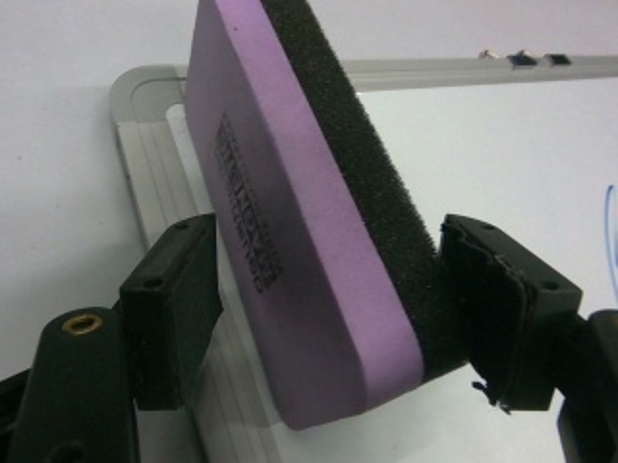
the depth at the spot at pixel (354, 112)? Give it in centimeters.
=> 8.7
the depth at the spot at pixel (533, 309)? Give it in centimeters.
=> 6.9
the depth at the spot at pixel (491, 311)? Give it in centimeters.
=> 7.7
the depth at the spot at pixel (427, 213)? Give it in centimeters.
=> 16.3
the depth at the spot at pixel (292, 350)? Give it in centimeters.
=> 8.5
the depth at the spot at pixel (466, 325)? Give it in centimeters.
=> 7.7
